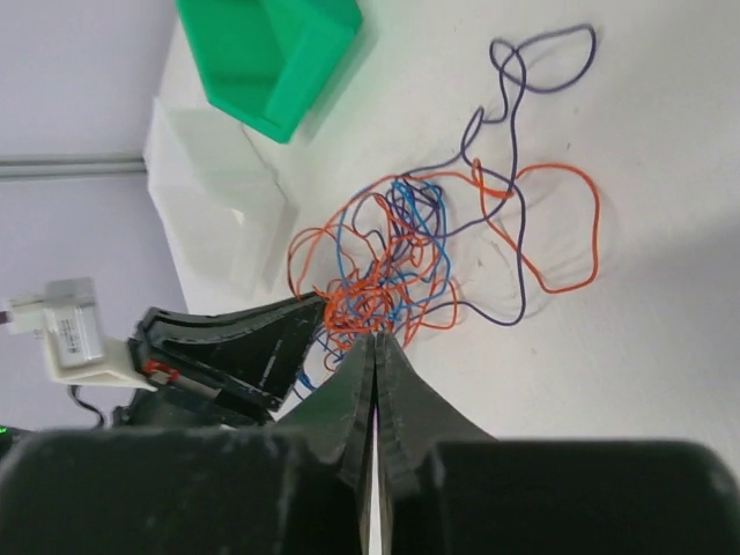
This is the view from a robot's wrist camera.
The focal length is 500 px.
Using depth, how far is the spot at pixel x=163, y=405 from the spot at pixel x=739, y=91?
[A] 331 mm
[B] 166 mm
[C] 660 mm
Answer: A
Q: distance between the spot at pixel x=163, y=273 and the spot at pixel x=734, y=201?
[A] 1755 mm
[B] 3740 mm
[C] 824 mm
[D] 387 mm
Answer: C
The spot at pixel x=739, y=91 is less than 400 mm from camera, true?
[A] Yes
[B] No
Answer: A
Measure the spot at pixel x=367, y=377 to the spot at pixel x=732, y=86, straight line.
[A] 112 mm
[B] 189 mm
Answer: B
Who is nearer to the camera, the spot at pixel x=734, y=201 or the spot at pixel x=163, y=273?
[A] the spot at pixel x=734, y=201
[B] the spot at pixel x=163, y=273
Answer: A
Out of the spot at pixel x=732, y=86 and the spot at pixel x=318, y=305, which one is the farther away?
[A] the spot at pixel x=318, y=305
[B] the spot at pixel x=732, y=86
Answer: A
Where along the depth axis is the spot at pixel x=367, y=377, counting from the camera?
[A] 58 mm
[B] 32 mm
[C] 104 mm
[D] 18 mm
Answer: C
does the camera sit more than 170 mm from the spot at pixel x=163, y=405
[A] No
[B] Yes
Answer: B
